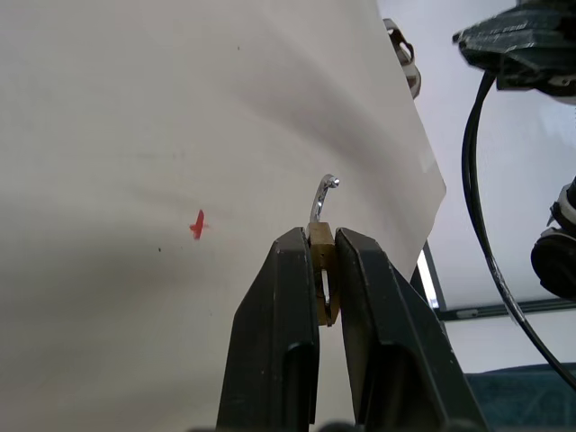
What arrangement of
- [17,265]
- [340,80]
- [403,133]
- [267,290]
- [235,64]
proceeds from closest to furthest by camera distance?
1. [267,290]
2. [17,265]
3. [235,64]
4. [340,80]
5. [403,133]

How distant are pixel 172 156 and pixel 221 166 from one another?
0.107ft

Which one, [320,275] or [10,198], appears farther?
[10,198]

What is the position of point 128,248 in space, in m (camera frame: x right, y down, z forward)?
(-0.064, 0.012, 0.140)

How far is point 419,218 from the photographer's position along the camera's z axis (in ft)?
1.563

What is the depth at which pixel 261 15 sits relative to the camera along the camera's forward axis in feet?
0.928

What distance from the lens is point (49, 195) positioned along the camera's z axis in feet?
0.402

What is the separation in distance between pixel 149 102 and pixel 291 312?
145 millimetres

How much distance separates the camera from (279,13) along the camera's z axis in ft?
1.020

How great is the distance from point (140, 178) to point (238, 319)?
0.355 ft

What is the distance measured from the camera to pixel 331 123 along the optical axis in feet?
1.103

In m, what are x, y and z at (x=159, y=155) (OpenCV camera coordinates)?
(-0.060, -0.030, 0.166)

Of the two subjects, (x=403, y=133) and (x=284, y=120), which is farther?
(x=403, y=133)

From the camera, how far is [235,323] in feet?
0.223

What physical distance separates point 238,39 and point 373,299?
23.5 centimetres

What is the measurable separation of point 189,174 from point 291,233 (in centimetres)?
9.8

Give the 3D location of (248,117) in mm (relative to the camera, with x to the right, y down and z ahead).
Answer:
(-26, -66, 232)

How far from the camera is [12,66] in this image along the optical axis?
12.4 centimetres

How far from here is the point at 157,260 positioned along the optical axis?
0.488 feet

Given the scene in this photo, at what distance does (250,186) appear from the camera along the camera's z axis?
213 mm

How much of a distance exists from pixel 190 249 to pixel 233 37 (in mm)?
160

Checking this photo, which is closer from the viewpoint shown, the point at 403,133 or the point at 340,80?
the point at 340,80

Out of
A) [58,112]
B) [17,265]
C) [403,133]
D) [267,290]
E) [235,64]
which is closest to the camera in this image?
[267,290]
